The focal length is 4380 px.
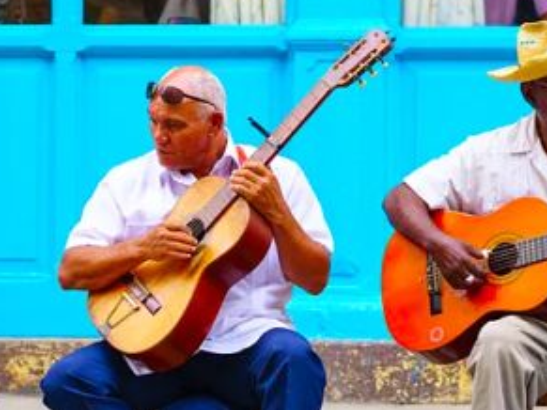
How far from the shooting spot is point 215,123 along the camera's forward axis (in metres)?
13.3

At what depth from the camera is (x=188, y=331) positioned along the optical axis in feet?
41.9

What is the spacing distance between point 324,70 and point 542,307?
440 centimetres

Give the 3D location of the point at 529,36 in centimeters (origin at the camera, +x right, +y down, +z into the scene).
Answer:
(76, -50, 1298)

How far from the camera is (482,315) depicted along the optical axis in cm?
1273

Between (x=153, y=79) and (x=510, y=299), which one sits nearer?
(x=510, y=299)

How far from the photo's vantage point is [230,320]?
1314 cm

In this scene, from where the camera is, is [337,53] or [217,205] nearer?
[217,205]

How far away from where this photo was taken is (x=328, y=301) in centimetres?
1703

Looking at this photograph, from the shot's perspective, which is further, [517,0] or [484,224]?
[517,0]

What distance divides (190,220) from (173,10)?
467cm

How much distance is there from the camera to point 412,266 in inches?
511

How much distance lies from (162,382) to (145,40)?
428 cm

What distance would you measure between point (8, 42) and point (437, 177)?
4479mm

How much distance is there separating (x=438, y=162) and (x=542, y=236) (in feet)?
2.17

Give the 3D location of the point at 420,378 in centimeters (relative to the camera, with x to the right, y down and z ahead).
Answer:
(56, 66, 1671)

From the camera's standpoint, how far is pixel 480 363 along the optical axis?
1242cm

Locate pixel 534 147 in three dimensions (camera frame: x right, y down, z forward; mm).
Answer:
(781, -171, 13099)

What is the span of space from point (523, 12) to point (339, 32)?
835mm

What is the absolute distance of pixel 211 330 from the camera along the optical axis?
13.1m

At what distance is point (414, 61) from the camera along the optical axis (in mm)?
17065
